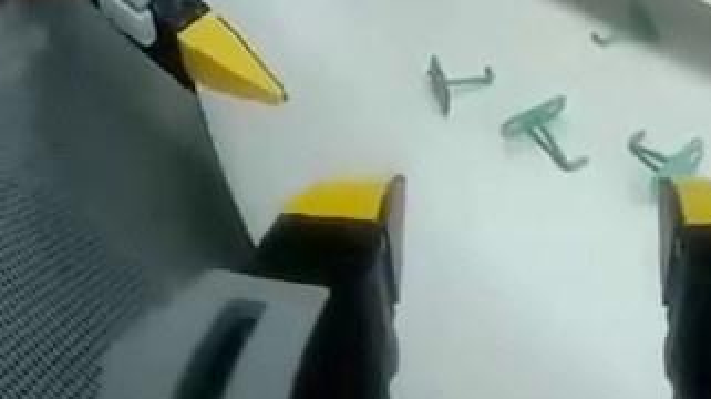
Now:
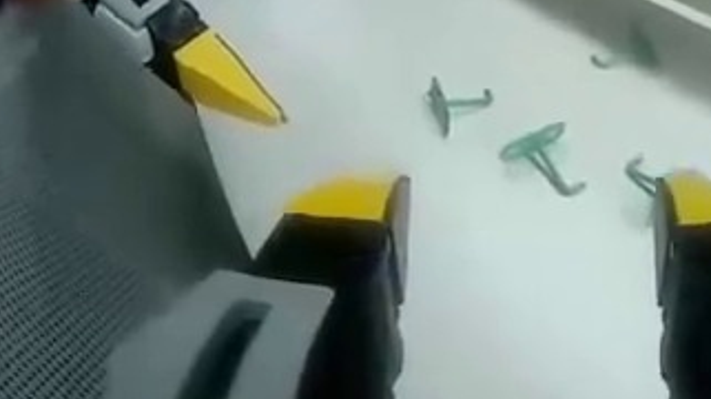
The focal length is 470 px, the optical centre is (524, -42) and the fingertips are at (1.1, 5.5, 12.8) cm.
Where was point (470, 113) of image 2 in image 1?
[471, 92]
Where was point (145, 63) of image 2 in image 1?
[147, 47]
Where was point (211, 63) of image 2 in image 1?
[214, 43]
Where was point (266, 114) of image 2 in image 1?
[268, 92]
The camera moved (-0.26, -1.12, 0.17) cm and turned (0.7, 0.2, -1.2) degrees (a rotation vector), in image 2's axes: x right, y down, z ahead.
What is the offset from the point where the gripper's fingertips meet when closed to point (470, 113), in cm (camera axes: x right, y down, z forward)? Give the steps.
Same point in image 1: (471, 92)
Lens distortion: too large to triangulate
Estimated depth ≈ 30.3 cm
Right of the camera ≈ -3.6 cm
Down from the camera ≈ 10.5 cm
Offset = (right, down, depth) - fingertips = (-3.6, 10.5, 30.3) - (1.1, 5.5, 12.8) = (-4.7, 5.0, 17.5) cm
If I closed now, would that point be between the fingertips? no
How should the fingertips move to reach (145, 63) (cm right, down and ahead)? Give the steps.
Same point in image 1: (147, 47)
Lens distortion: too large to triangulate
Estimated depth ≈ 16.0 cm
Right of the camera ≈ -17.5 cm
Down from the camera ≈ 4.8 cm
Offset = (right, down, depth) - fingertips = (-17.5, 4.8, 16.0) - (1.1, 5.5, 12.8) = (-18.6, -0.7, 3.2) cm
If I closed now, would that point be between the fingertips? no
